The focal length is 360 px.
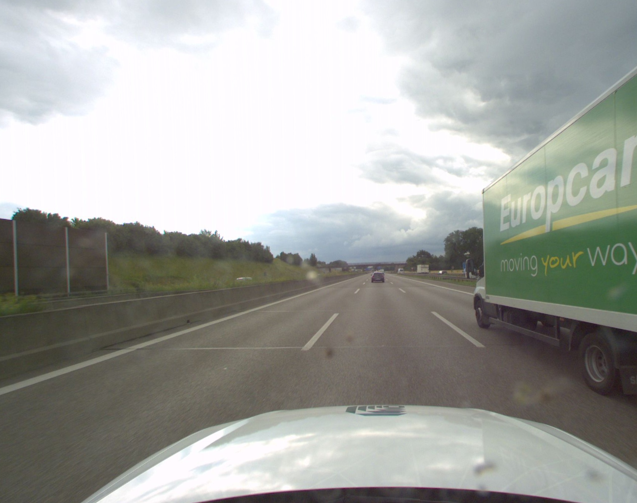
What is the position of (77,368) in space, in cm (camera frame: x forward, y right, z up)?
(656, -392, -194)

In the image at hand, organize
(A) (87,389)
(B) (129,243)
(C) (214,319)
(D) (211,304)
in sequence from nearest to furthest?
(A) (87,389), (C) (214,319), (D) (211,304), (B) (129,243)

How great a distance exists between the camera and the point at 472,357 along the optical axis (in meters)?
5.72

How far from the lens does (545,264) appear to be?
187 inches

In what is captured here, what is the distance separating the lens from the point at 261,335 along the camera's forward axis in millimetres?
8817

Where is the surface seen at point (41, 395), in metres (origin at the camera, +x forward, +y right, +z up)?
(5.14, -3.51, -1.85)

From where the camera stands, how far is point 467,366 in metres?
5.30

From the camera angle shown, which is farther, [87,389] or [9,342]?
[9,342]

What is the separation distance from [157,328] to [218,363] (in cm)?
448

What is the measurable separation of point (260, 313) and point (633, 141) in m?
12.2

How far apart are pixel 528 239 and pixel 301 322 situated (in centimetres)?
714

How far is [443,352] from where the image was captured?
245 inches

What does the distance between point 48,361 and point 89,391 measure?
7.74ft

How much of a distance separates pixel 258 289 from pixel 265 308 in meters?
2.68

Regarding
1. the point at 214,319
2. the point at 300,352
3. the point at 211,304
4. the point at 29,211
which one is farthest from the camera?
the point at 29,211

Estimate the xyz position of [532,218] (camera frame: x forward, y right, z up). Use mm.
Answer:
(5214, 3359, 502)

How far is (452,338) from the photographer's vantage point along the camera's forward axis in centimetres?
748

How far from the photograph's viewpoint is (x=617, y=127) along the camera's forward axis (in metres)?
3.26

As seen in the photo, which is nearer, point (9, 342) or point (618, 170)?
point (618, 170)

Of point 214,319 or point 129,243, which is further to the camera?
point 129,243

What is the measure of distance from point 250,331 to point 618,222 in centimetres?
821

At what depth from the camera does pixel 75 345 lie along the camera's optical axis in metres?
7.54

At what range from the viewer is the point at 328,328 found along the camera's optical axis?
954 centimetres
